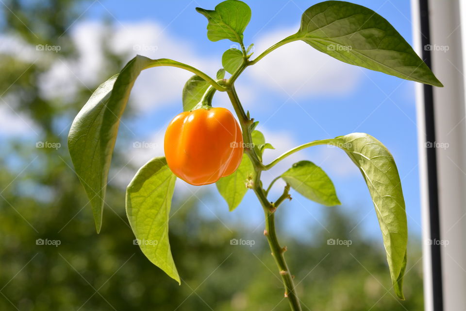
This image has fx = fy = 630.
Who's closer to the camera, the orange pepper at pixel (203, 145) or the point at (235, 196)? The orange pepper at pixel (203, 145).
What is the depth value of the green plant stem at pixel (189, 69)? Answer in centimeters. 32.3 centimeters.
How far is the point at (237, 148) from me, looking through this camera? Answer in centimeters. 32.4 centimeters.
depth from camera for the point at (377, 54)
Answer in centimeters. 31.0 centimeters.
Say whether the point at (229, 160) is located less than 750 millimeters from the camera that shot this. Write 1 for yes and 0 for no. 1
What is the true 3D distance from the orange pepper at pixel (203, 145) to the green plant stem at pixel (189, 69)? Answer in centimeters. 4.0 centimeters.
